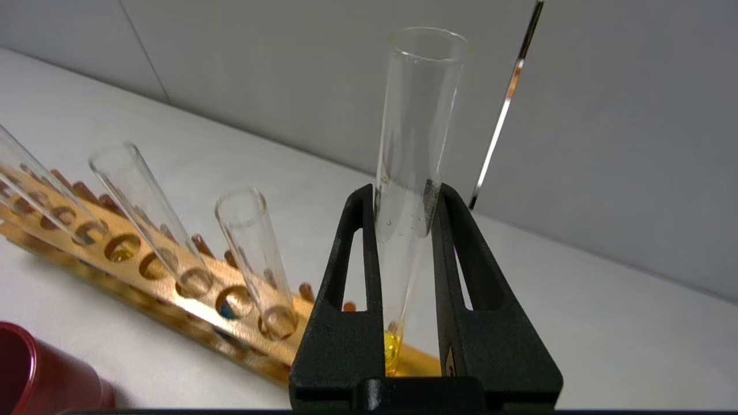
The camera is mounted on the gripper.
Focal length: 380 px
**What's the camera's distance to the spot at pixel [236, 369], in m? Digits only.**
0.28

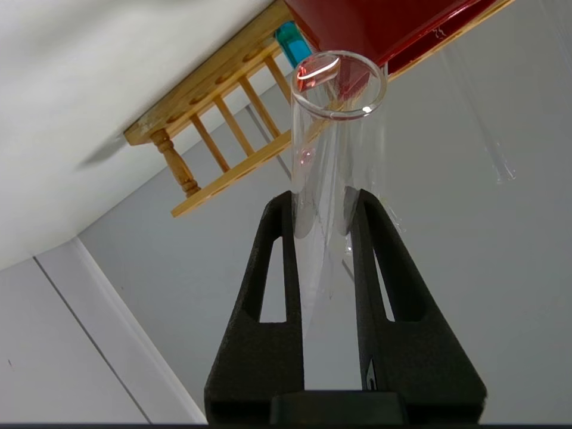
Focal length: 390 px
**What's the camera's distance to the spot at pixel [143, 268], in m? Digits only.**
0.66

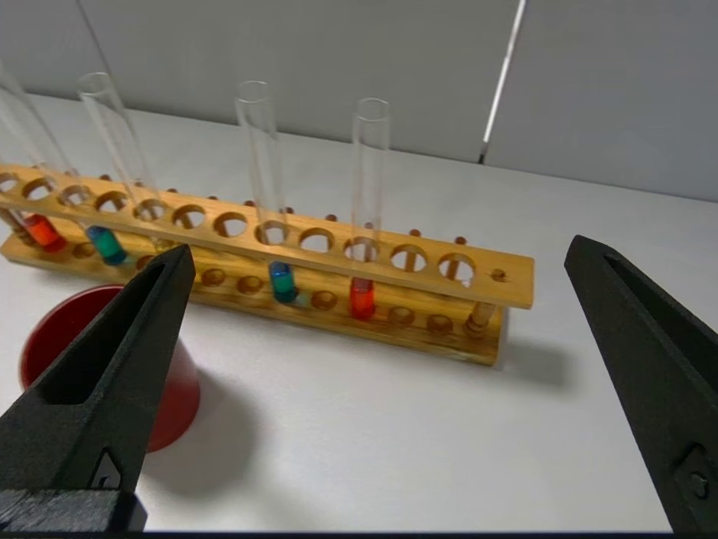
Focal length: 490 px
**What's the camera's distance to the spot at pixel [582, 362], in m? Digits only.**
0.36

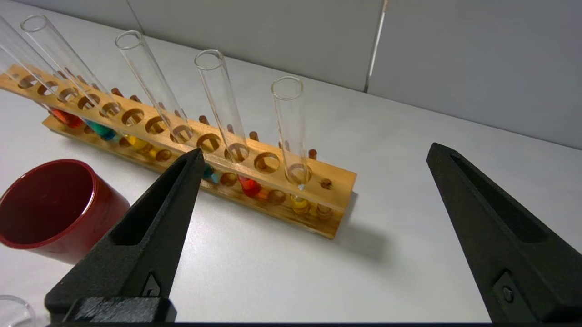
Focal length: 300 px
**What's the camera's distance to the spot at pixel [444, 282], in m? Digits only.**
0.28

